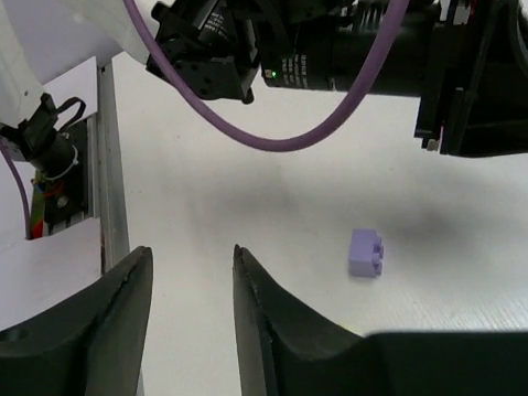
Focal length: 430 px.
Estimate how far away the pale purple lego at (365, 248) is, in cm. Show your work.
Real span ≈ 4.2 cm
Opposite edges: (365, 229), (365, 277)
Apparent span = 277 - 229 = 48 px
Distance = focal length * real span / apparent span = 430 * 4.2 / 48 = 37.6 cm
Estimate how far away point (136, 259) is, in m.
0.128
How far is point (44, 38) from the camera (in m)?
0.820
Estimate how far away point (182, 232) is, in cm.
50.7
